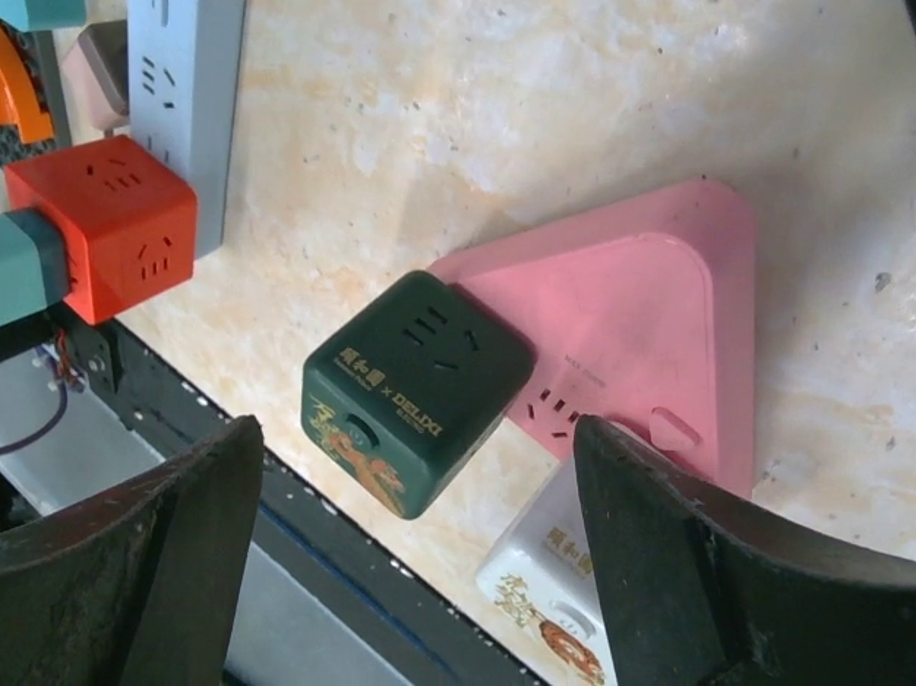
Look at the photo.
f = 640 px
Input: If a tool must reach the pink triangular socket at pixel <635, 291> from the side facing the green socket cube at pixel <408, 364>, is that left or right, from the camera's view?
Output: left
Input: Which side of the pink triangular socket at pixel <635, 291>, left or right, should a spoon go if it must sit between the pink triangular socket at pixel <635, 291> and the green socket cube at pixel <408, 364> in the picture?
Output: left
